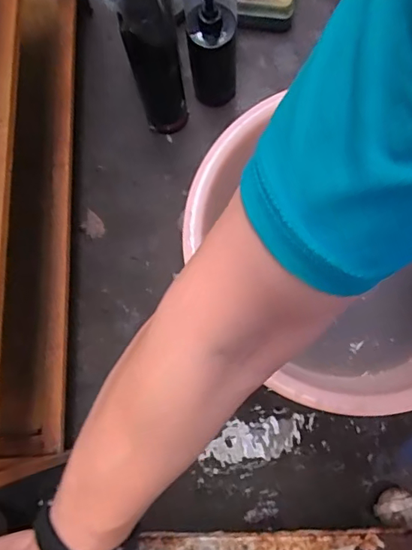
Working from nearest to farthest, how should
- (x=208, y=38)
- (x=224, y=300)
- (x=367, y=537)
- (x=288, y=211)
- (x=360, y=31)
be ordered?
(x=360, y=31), (x=288, y=211), (x=224, y=300), (x=367, y=537), (x=208, y=38)

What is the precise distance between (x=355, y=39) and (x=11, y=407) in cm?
53.5

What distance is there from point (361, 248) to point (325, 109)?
51 mm

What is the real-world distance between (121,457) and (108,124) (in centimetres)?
58.5

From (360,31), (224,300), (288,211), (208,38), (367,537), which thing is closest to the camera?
(360,31)

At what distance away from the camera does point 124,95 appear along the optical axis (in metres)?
0.767

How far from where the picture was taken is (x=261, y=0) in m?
0.751

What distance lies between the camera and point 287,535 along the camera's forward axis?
44.9 centimetres

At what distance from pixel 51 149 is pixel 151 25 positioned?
20.9 centimetres

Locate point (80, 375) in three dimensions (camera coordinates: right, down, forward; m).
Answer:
(-0.159, 0.132, 0.651)

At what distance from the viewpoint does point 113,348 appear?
667 mm

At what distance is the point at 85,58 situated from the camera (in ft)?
2.479

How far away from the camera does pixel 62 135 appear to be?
2.262 ft

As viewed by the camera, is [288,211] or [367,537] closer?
[288,211]

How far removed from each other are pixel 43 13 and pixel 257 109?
1.166 feet

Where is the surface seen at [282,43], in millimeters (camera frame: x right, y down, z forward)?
(123, -357, 785)

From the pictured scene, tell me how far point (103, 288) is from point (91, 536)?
1.382 ft

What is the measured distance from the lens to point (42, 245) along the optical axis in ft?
2.047

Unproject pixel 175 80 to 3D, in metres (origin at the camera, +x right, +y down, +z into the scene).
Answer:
(-0.037, -0.257, 0.683)

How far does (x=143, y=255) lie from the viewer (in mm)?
705

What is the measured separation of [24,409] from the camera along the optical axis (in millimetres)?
573

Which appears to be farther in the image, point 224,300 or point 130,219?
point 130,219

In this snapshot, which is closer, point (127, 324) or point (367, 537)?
point (367, 537)
